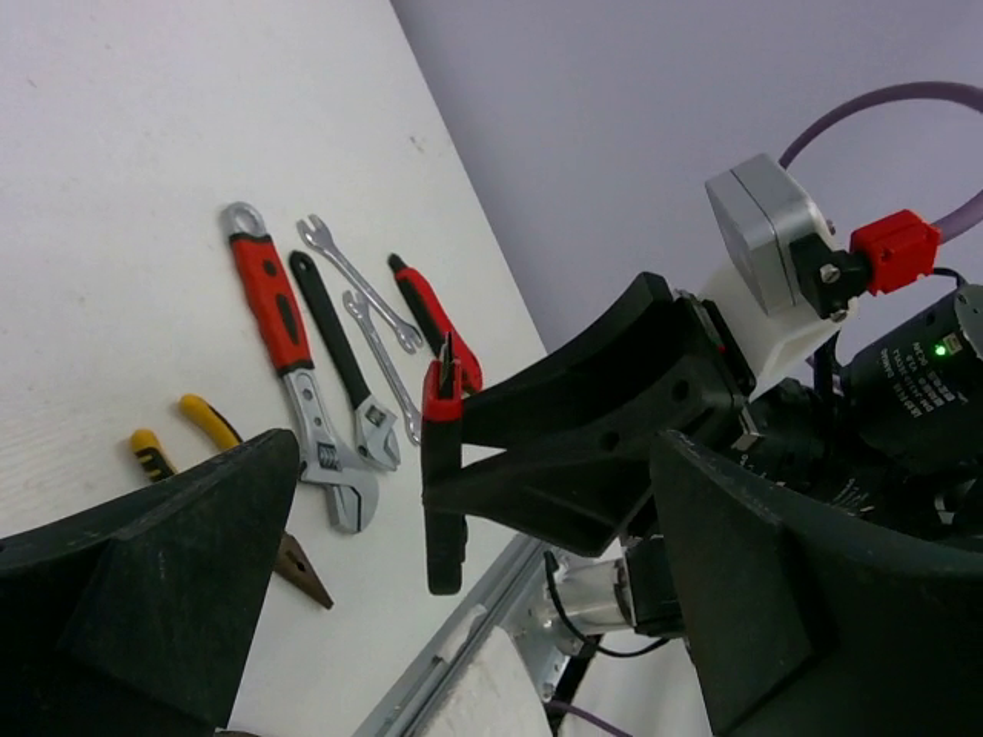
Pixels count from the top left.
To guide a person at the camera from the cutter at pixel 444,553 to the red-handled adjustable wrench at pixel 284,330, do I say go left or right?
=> left
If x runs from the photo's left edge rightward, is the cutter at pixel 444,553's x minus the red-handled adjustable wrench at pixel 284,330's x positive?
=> yes
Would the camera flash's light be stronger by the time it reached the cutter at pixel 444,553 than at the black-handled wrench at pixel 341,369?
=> yes
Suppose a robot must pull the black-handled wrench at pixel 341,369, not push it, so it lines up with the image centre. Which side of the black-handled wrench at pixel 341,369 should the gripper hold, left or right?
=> right
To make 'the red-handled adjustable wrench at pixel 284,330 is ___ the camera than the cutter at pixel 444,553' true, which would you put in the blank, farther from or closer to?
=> farther from
